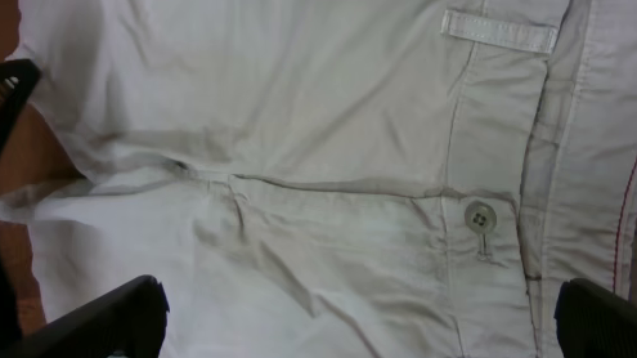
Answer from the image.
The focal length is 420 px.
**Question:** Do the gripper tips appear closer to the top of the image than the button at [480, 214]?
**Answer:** no

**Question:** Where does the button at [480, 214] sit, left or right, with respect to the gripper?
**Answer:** right

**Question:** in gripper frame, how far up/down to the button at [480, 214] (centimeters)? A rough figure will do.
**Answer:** 6 down

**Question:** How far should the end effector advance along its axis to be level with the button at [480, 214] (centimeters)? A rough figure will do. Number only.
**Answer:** 12

